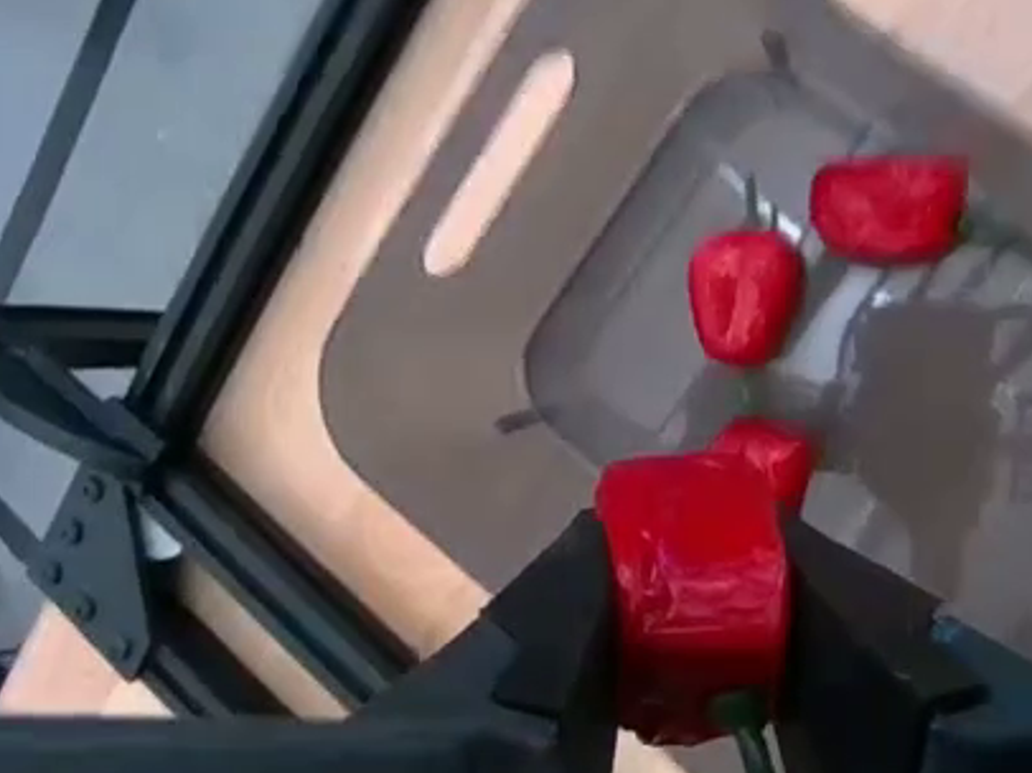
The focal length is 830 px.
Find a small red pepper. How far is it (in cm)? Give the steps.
Location: (781, 451)
Edges: (731, 422), (807, 481)
Apparent size = sqrt((807 - 731)^2 + (481 - 422)^2) = 96 px
Real size: about 2.5 cm
Depth = focal length * real size / apparent size = 830 * 2.5 / 96 = 21.6 cm
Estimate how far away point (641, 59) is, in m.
0.231
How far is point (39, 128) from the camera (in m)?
1.388
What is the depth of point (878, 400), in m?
0.220
